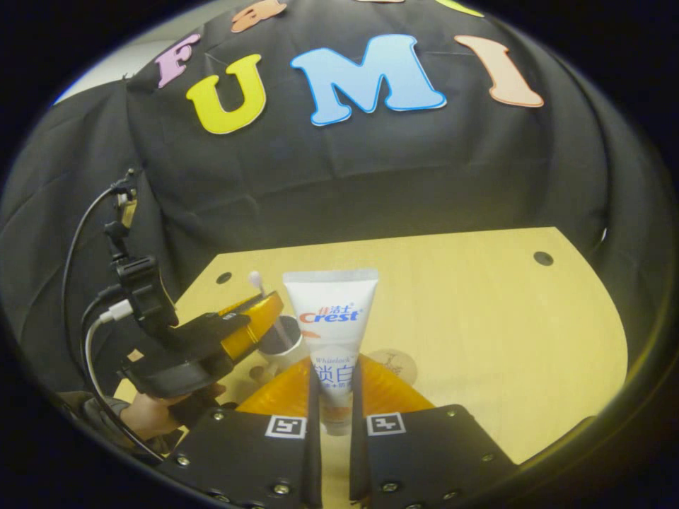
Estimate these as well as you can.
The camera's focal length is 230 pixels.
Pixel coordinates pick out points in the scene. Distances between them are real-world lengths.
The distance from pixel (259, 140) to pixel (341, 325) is 28 inches.
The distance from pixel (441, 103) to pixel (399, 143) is 7 inches.
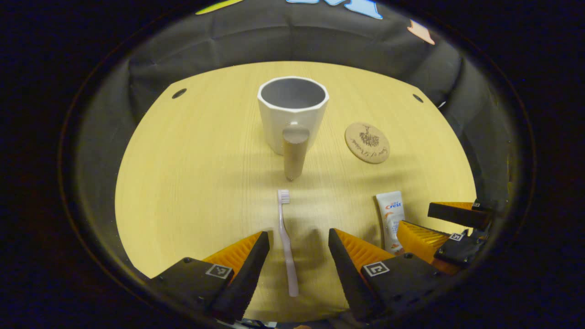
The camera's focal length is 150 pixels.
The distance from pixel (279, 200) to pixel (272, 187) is 1 inch.
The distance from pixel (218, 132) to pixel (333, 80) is 13 inches.
